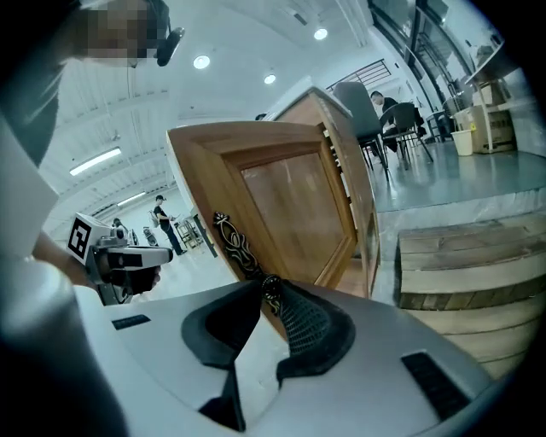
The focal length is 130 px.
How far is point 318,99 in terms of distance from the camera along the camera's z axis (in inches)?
7.85

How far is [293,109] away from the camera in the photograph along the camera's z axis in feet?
0.782

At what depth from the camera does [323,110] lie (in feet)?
0.675

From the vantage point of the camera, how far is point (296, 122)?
0.824 ft

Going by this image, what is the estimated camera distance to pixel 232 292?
7.4cm

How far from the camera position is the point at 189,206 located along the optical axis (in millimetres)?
2907

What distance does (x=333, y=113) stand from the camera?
0.235 meters

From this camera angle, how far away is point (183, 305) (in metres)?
0.054

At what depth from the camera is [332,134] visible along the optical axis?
21.4 cm
